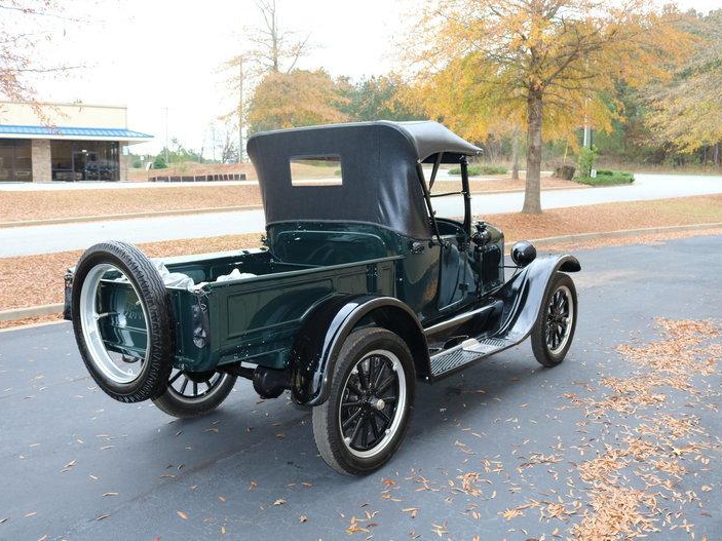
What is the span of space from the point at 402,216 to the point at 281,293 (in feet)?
4.42

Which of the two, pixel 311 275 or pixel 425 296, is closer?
pixel 311 275

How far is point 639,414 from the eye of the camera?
4748 millimetres

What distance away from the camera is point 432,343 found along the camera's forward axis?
5.19 meters

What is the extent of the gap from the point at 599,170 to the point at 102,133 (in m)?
30.3

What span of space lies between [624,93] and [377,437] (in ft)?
216

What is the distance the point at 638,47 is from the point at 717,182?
29.5 m

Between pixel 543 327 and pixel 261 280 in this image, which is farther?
pixel 543 327

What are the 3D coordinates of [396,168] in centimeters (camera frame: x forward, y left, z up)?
(463, -24, 69)

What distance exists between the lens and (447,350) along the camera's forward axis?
486cm

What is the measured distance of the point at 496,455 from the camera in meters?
4.11

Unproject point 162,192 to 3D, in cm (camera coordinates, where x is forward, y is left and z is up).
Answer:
(2792, 806, 318)

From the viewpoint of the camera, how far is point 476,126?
1745 centimetres

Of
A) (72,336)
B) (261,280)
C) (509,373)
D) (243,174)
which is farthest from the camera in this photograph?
(243,174)

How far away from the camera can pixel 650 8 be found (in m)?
15.1

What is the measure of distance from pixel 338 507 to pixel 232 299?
1.21 metres

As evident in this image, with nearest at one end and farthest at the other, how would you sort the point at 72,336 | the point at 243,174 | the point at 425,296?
1. the point at 425,296
2. the point at 72,336
3. the point at 243,174

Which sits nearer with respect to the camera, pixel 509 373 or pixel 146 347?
pixel 146 347

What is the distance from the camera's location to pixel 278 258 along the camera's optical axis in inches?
207

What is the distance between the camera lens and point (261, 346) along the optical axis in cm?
365

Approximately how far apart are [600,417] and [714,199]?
2526 cm

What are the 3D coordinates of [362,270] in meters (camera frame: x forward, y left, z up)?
(4.24, -0.01, 0.00)

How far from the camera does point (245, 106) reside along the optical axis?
3069 centimetres
